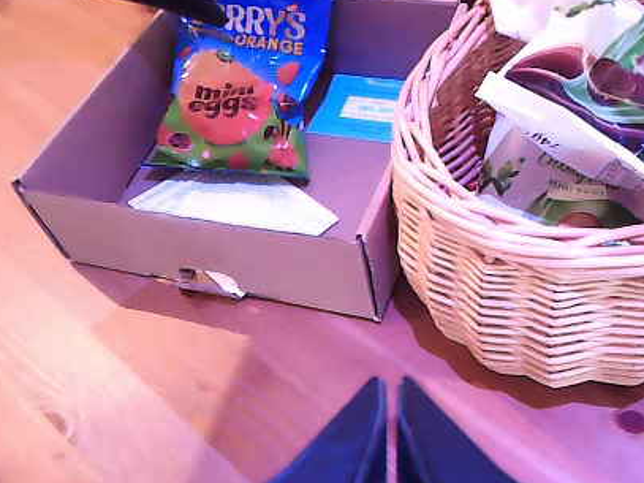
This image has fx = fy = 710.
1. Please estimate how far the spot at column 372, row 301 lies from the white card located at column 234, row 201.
0.132 m
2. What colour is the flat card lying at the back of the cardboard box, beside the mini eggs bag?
The card is blue.
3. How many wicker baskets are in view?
One basket
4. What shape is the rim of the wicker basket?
The rim of the basket is rounded.
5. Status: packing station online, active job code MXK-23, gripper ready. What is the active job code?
MXK-23
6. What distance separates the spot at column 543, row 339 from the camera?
0.286 m
